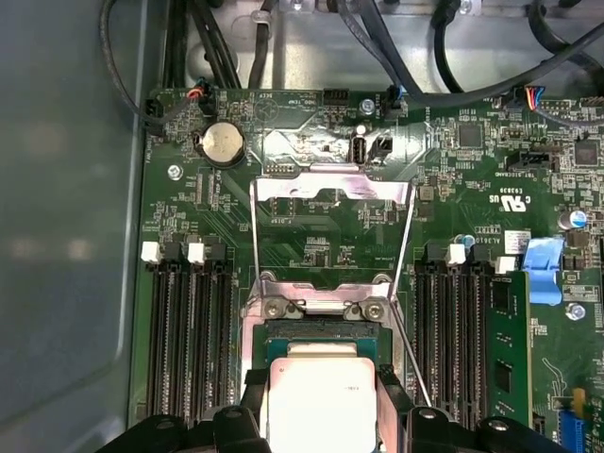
viewer distance to the green card located at (510, 341) (m): 0.155
the green motherboard located at (326, 253) distance from lens (m): 0.181
distance camera to the spot at pixel (461, 314) (m): 0.174
